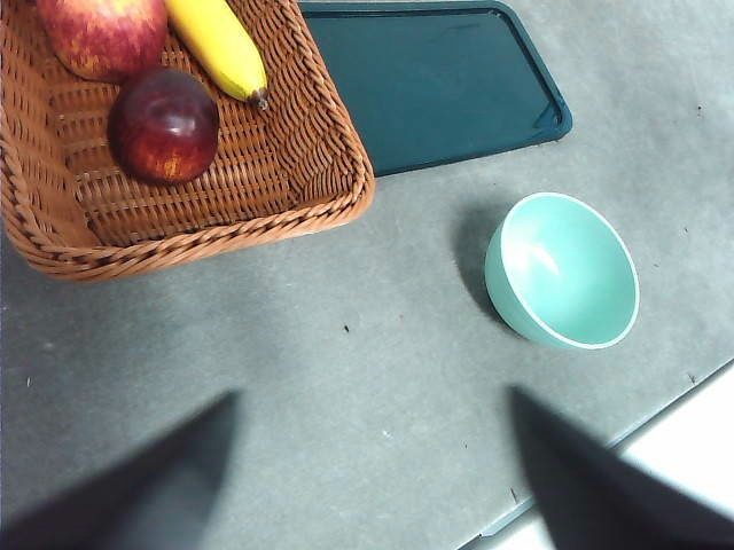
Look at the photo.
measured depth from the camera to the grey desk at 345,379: 338 mm
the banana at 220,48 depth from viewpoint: 335 mm
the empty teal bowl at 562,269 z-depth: 438 mm
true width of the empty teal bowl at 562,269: 120 mm
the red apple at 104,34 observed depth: 290 mm
